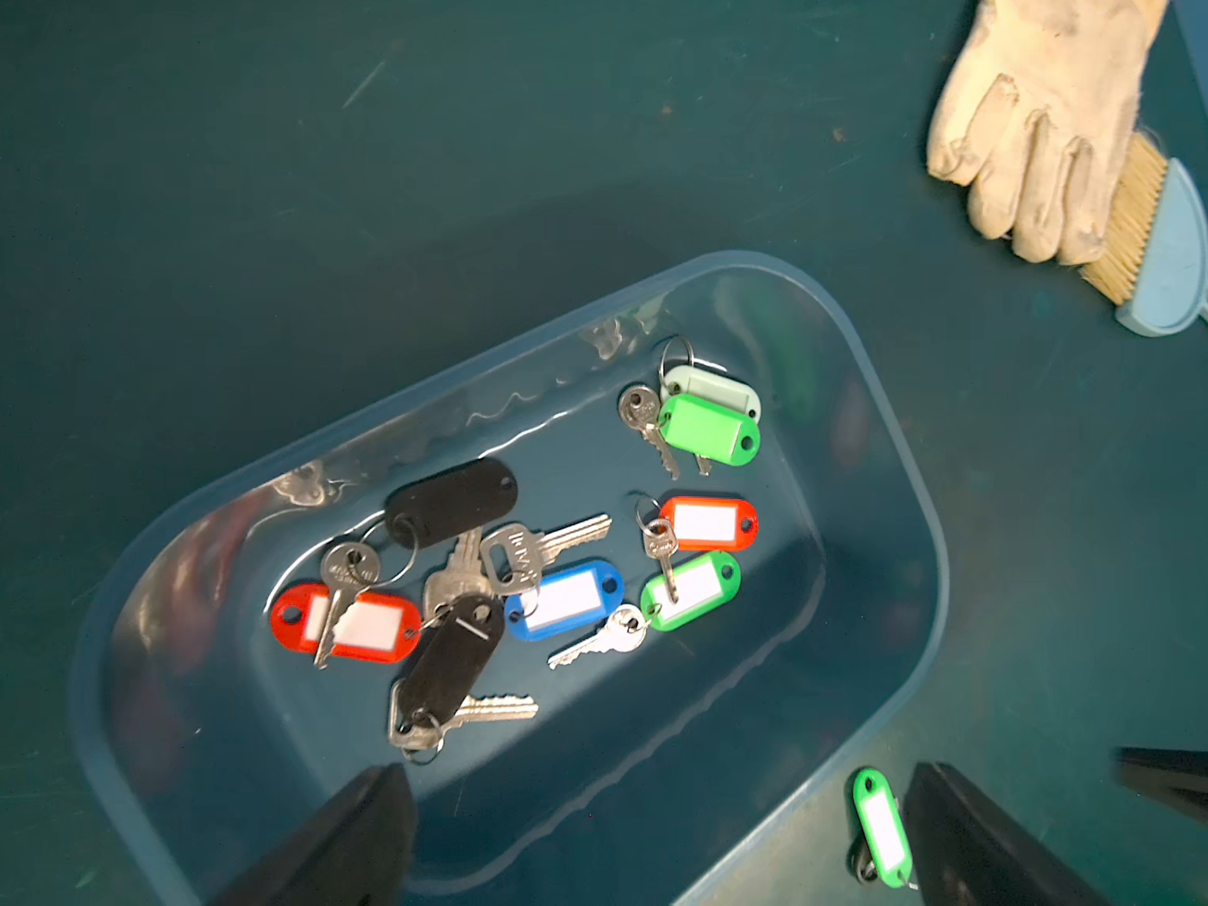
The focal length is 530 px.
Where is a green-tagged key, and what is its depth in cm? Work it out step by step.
Location: (702, 429)
Edge pixels: (660, 412), (758, 449)
Apparent span = √((758 - 660)² + (449 - 412)²) = 105 px
Physical span ≈ 4.9 cm
Distance = focal length · physical span / apparent span = 530 · 4.9 / 105 = 24.7 cm
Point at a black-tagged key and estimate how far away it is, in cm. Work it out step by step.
Location: (461, 498)
Edge pixels: (439, 473), (462, 533)
Apparent span = √((462 - 439)² + (533 - 473)²) = 64 px
Physical span ≈ 2.3 cm
Distance = focal length · physical span / apparent span = 530 · 2.3 / 64 = 19.0 cm
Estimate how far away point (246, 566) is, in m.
0.179
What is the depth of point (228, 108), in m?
0.188
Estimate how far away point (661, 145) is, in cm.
24.0
